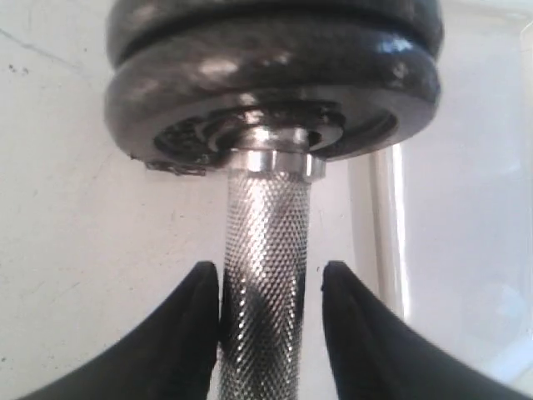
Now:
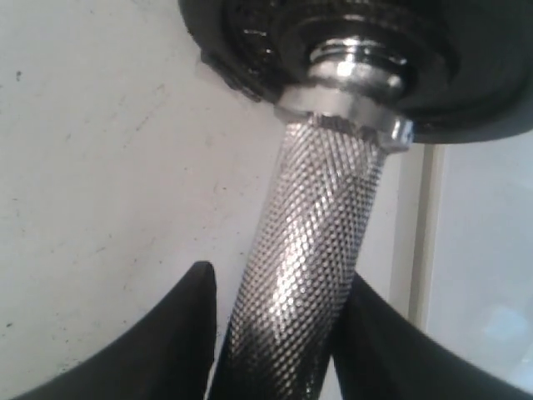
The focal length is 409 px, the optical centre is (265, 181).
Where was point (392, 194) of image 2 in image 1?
[342, 185]
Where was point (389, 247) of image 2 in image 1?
[347, 233]
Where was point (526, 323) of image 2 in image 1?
[509, 289]
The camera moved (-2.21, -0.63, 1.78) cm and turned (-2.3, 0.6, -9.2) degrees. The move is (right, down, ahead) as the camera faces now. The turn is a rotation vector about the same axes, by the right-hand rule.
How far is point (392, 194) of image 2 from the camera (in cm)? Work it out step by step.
Same point in image 1: (342, 185)
Lens distortion: small
Corrected for the turn = (342, 185) rotated by (2.3, -0.6, 9.2) degrees = (337, 181)
Parallax in x = 337 − 392 = -55 px
Pixels from centre = 337 − 265 = 72 px
Depth = (focal length × move right − pixels from centre × move ahead) / parallax = (409 × (-2.21) − 72 × 1.78) / (-55) = (-903.89 − 128.16) / (-55) = -1032.05 / (-55) = 18.8 cm
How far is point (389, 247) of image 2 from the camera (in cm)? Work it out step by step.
Same point in image 1: (347, 233)
Lens distortion: small
Corrected for the turn = (347, 233) rotated by (2.3, -0.6, 9.2) degrees = (334, 228)
Parallax in x = 334 − 389 = -55 px
Pixels from centre = 334 − 265 = 69 px
Depth = (focal length × move right − pixels from centre × move ahead) / parallax = (409 × (-2.21) − 69 × 1.78) / (-55) = (-903.89 − 122.82) / (-55) = -1026.71 / (-55) = 18.7 cm
